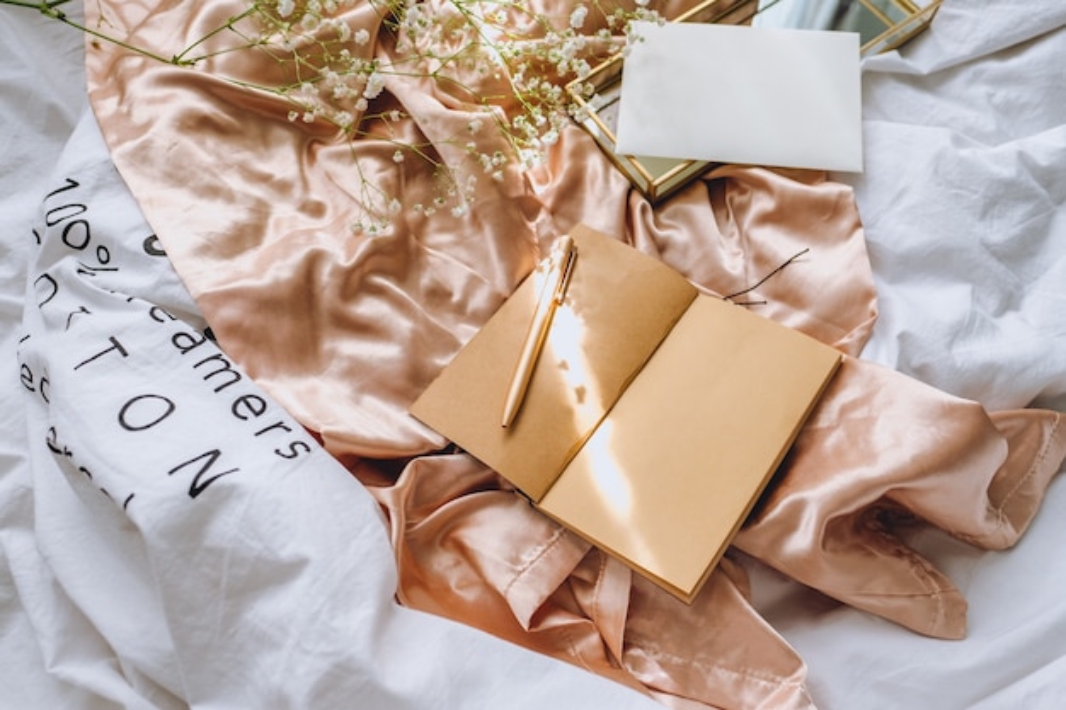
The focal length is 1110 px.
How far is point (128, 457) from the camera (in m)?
0.71
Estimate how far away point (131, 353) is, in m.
0.76
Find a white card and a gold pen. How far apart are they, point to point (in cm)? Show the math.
White card: at (743, 96), depth ≈ 85.0 cm
Gold pen: at (540, 324), depth ≈ 77.3 cm
Difference in the image plane ≈ 23.5 cm
Depth difference = 85.0 − 77.3 = 7.7 cm
Total distance = √(difference in the image plane² + depth difference²) = √(23.5² + 7.7²) = 24.7 cm
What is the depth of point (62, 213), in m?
0.82
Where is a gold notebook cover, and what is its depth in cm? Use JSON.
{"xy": [636, 407], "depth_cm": 75.9}
